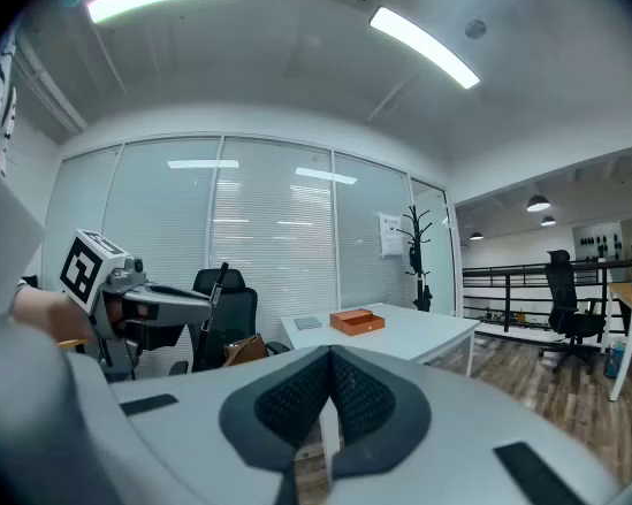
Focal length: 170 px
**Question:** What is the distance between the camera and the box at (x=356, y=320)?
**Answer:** 3.2 ft

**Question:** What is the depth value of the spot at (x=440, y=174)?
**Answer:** 7.7 ft

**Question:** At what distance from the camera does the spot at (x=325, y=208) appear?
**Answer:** 5.3 ft

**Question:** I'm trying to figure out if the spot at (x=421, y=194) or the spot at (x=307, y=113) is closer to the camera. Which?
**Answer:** The spot at (x=307, y=113)

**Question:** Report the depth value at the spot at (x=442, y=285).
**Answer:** 7.0 ft

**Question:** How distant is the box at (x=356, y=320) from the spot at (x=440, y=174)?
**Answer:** 9.3 ft

